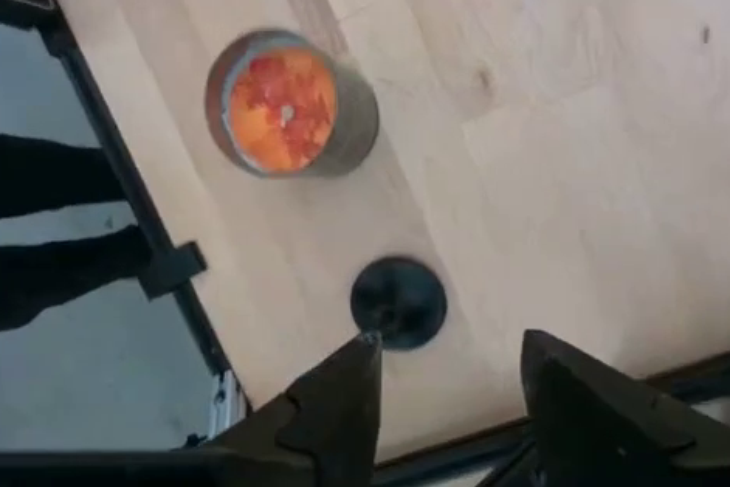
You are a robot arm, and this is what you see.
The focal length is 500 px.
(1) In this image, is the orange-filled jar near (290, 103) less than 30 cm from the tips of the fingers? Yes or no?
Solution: yes
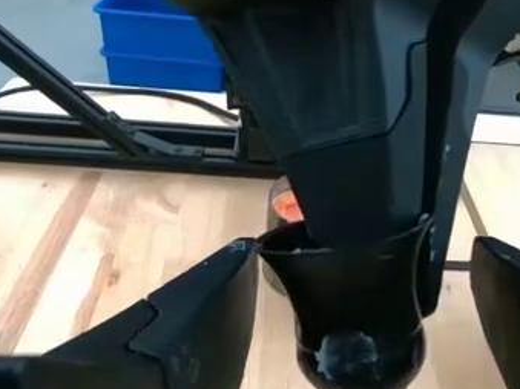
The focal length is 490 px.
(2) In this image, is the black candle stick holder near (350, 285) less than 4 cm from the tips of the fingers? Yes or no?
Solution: yes
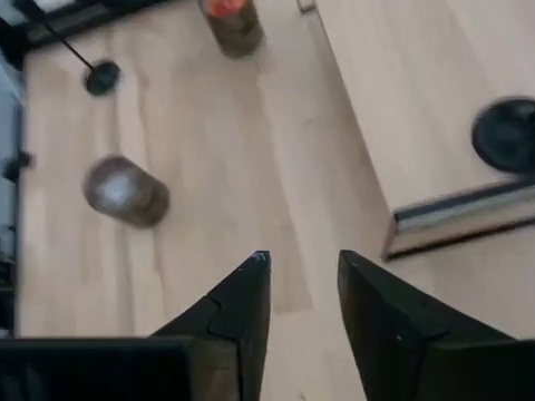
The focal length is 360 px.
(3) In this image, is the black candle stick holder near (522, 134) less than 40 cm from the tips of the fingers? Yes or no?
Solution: yes
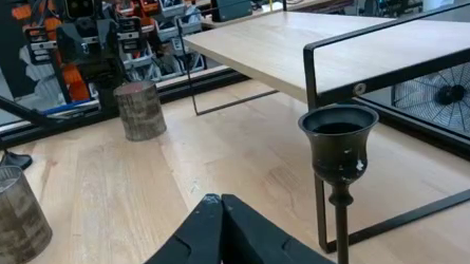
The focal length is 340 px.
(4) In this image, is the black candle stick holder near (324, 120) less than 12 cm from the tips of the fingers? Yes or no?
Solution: yes
